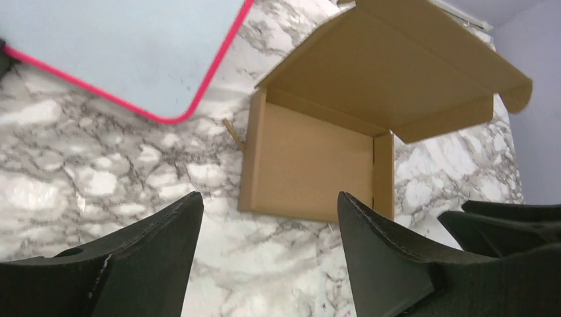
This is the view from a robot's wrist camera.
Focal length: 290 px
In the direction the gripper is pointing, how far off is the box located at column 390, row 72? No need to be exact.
It's 15 centimeters.
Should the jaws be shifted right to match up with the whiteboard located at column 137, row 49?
No.
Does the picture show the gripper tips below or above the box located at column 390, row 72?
The gripper tips appear below the box located at column 390, row 72 in the picture.
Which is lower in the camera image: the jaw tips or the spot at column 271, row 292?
The spot at column 271, row 292 is lower in the camera image.
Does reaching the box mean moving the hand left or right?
Right, judging by the image.
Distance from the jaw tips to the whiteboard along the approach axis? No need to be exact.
12 centimeters or so.
